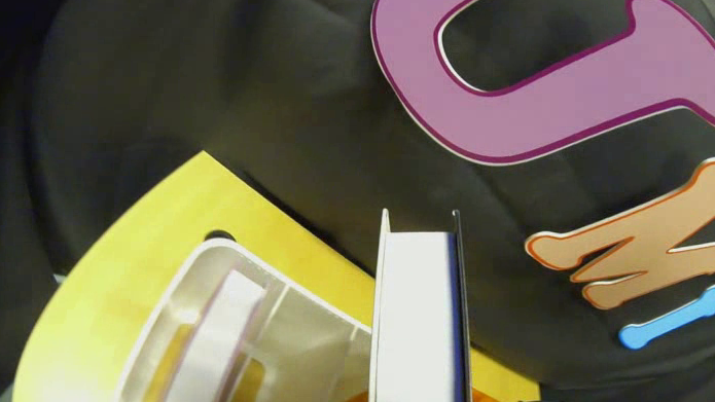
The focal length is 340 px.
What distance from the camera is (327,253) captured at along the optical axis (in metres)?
0.562

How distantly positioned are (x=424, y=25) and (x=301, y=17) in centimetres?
13.4

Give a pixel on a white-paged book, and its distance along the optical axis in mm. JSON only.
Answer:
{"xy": [419, 373], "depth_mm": 94}

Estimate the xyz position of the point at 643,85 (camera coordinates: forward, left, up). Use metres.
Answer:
(0.165, -0.203, 0.115)

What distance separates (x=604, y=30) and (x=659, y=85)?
10.5 cm

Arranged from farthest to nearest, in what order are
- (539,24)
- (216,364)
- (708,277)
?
(708,277)
(539,24)
(216,364)

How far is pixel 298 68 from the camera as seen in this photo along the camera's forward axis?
0.354 meters

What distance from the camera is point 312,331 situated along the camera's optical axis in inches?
12.38

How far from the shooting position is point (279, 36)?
331 mm

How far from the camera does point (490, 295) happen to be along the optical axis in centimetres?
50.3

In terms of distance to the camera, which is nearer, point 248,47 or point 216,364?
point 216,364

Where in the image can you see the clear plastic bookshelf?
(301, 353)

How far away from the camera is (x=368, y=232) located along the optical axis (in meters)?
0.500

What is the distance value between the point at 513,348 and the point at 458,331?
2.195 ft

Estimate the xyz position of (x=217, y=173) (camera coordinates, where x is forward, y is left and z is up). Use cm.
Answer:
(49.2, 22.4, 5.7)

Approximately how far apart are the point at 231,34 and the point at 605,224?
20.89 inches

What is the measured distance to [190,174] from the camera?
0.459 meters

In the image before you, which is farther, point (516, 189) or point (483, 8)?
point (516, 189)

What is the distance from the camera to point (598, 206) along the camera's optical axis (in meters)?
0.330
